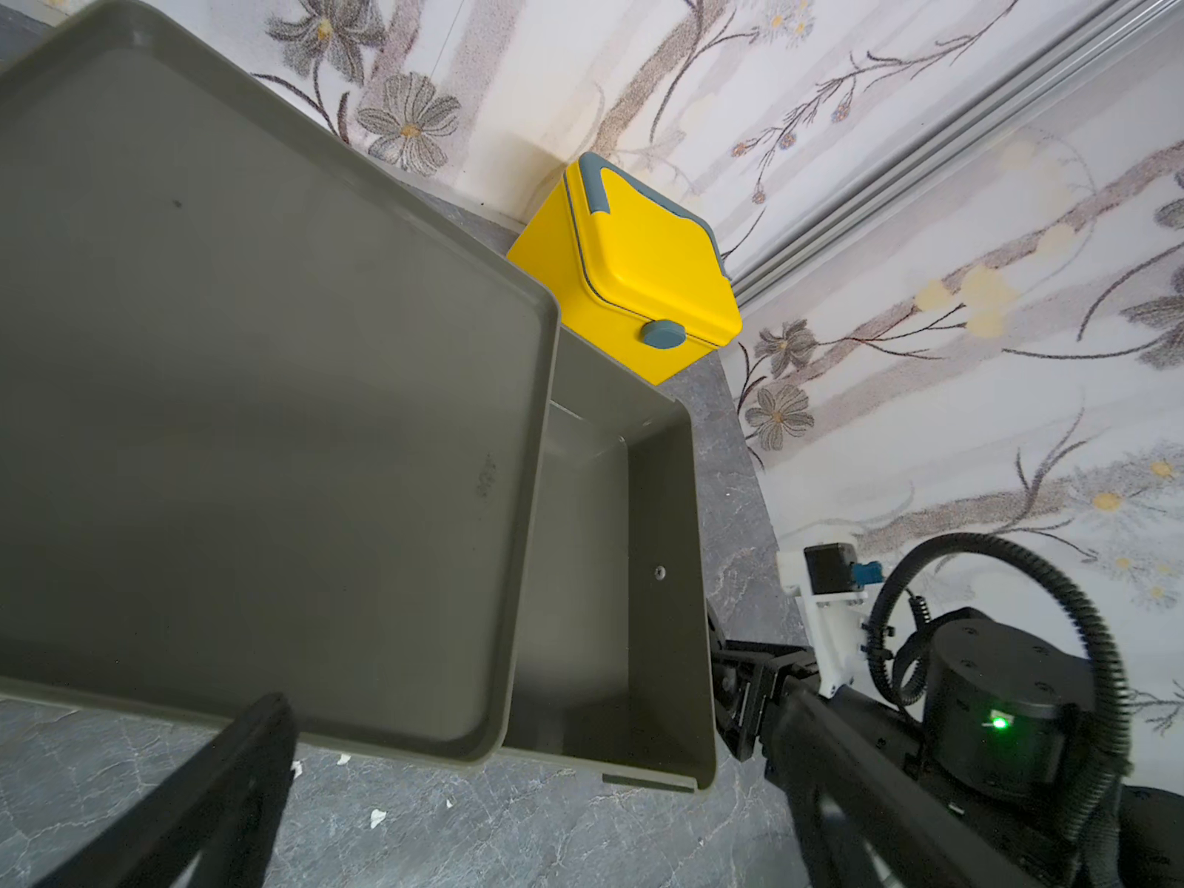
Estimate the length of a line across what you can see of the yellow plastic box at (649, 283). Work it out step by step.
Physical span ≈ 24.3 cm
Opposite edges: (540, 208), (731, 340)
Span in the image = √((731 - 540)² + (340 - 208)²) = 232 px
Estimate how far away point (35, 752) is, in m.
0.237
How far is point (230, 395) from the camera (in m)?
0.152
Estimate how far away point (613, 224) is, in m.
0.459
